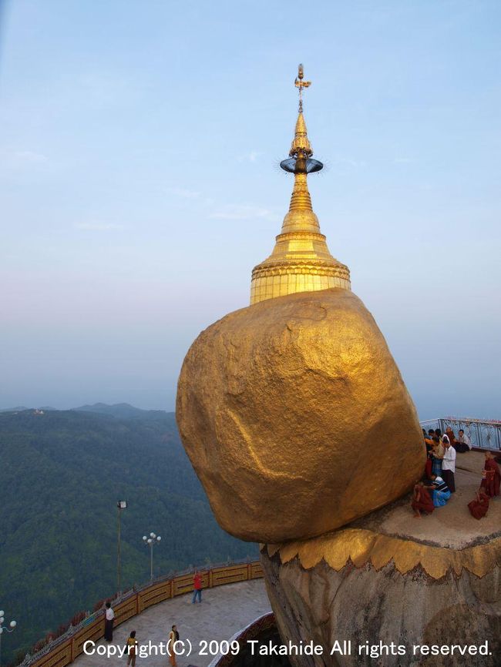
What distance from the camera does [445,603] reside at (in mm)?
5953

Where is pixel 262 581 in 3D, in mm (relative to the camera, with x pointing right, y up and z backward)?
(415, -8616, -17562)

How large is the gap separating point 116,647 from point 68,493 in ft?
194

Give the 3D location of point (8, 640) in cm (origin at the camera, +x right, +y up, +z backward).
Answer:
(-1824, -2311, -3800)

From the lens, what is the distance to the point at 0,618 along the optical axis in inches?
527

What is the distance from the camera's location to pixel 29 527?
189 feet

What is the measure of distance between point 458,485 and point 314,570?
262 centimetres

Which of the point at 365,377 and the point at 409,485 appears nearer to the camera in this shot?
the point at 365,377

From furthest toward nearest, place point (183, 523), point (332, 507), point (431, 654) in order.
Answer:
point (183, 523) > point (332, 507) > point (431, 654)

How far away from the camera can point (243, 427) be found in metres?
6.70

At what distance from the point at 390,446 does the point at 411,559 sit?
4.65 ft

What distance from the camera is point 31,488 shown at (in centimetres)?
6662

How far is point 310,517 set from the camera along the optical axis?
697cm

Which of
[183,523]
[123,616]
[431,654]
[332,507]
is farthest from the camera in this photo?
[183,523]

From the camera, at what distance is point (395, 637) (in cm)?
603

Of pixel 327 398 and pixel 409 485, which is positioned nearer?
pixel 327 398

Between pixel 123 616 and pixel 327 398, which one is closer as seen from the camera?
pixel 327 398

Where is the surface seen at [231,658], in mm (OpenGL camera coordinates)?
(-415, -7145, -11109)

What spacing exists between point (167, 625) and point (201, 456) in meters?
9.15

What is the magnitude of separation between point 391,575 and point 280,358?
3.03 metres

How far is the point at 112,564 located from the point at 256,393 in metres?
55.2

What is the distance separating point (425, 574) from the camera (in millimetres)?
6102

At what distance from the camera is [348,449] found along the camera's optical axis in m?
6.52
